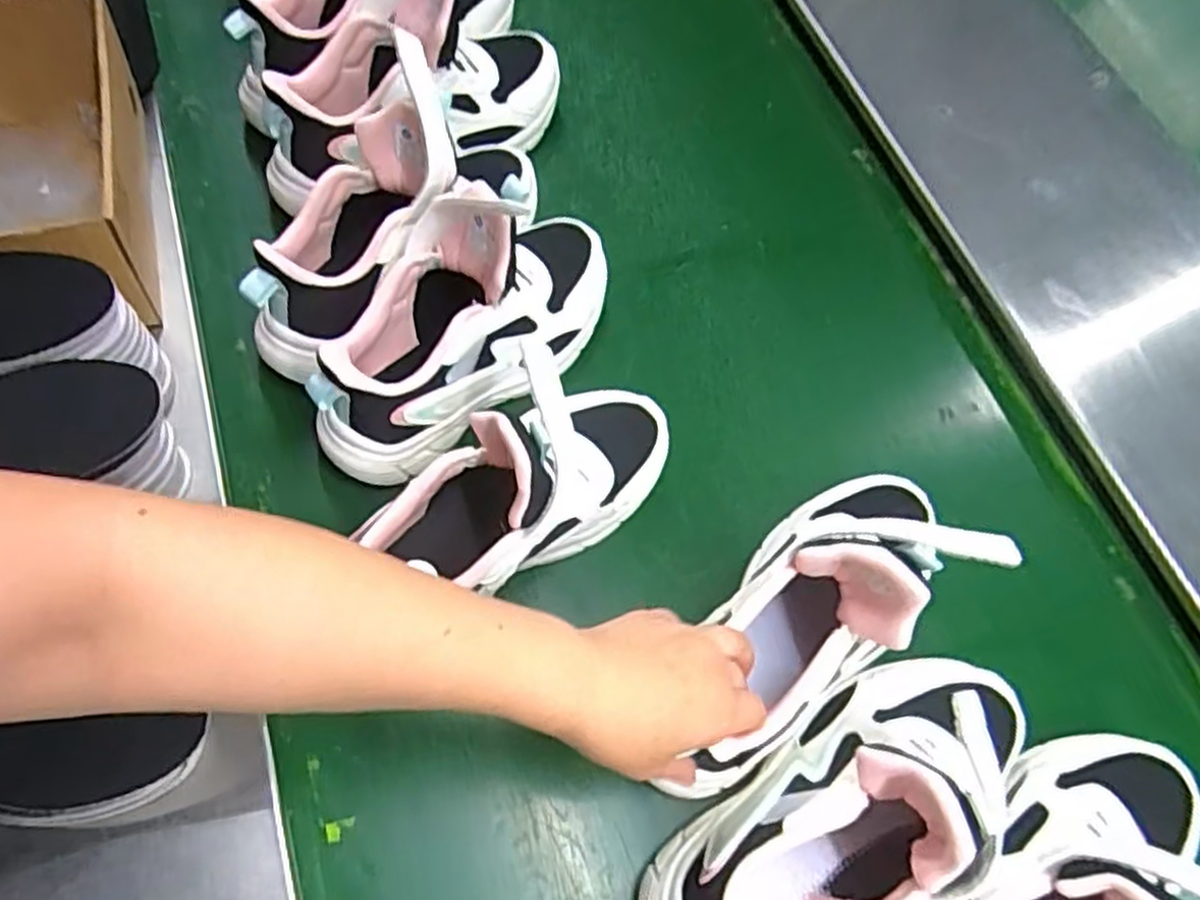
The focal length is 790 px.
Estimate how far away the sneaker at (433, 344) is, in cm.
50.4
